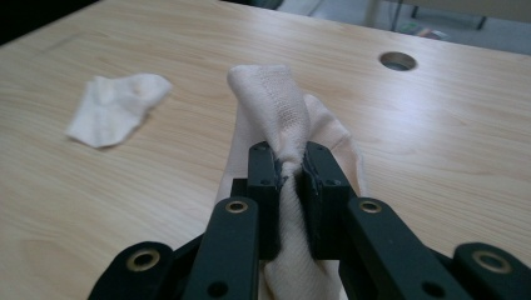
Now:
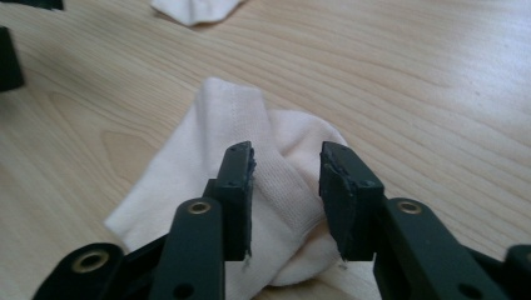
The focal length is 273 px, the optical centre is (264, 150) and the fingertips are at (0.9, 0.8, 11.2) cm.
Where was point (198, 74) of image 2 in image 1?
[101, 187]
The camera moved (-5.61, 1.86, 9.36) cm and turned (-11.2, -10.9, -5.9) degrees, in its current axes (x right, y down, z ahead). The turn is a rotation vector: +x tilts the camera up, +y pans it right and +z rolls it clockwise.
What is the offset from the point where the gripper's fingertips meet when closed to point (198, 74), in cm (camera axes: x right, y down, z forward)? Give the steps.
In image 1: (101, 187)
Lens distortion: small
Without the rotation = (101, 187) rotated by (11.2, 10.9, 5.9) degrees = (165, 120)
Disparity in y = 120 - 74 = 46 px
Pixels from centre = 120 - 150 = -30 px
Depth = (focal length · move down - pixels from centre · move ahead) / disparity = (273 · 1.86 - (-30) · 9.36) / 46 = (507.78 - (-280.8)) / 46 = 788.58 / 46 = 17.1 cm
Right of the camera = (x - centre x) · depth / focal length = (198 - 264) · 17.1 / 273 = -4.1 cm
Down from the camera = (y - centre y) · depth / focal length = (74 - 150) · 17.1 / 273 = -4.8 cm
From the fingertips = (right, down, depth) - fingertips = (-4.1, -4.8, 17.1) - (0.9, 0.8, 11.2) = (-5.0, -5.6, 5.9) cm
Between the fingers? no
